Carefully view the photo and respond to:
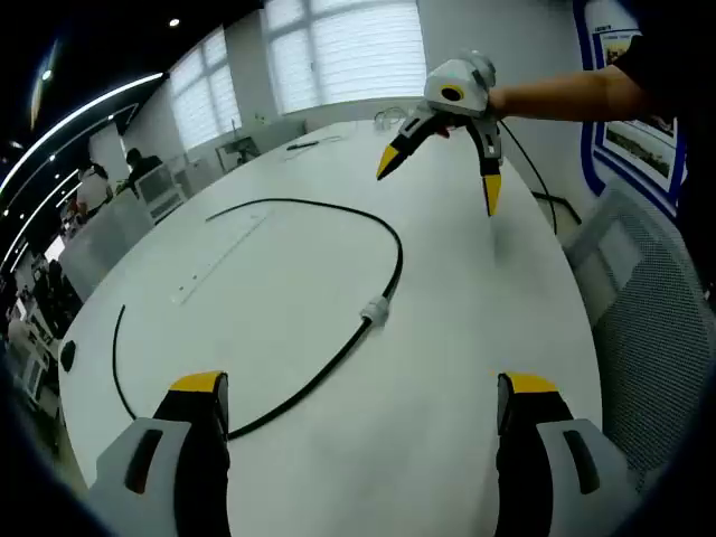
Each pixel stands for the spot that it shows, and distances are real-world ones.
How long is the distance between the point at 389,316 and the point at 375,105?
2.561 meters

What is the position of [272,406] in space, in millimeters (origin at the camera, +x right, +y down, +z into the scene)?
(-88, 133, 193)

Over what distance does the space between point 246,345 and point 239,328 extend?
32mm

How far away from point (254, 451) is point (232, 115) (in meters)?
3.895

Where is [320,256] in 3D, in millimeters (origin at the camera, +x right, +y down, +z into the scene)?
(-62, -21, 348)

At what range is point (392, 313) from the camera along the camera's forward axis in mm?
251

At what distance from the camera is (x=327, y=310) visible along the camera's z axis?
0.271 metres

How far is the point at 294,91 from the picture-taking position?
213.7 centimetres

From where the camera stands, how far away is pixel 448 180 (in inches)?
18.29

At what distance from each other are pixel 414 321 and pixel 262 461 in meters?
0.210

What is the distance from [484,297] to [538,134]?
8.319 feet

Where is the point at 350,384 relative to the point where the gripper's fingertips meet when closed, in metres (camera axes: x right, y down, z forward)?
(-0.014, 0.047, 0.086)

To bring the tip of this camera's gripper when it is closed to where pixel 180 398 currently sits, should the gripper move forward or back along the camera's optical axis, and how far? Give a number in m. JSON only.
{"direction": "back", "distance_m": 0.053}

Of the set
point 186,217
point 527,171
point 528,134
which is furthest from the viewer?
point 527,171

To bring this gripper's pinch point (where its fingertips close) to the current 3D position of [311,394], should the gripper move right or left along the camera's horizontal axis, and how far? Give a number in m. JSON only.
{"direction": "left", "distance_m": 0.051}

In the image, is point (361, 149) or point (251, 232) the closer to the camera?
point (251, 232)

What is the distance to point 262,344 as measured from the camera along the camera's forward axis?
250 mm

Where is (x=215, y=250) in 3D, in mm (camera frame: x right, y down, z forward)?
(-316, -45, 440)

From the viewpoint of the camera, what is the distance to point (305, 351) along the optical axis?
0.235 m

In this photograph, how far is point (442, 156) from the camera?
592 mm

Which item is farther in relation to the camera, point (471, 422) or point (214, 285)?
point (214, 285)

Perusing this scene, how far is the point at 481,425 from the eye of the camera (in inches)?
5.79

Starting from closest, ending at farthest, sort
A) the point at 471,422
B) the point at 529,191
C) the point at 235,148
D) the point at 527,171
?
the point at 471,422
the point at 529,191
the point at 527,171
the point at 235,148

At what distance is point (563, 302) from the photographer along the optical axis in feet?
0.673

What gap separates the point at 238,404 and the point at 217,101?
4058mm

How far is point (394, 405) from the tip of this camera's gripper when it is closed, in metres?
0.089
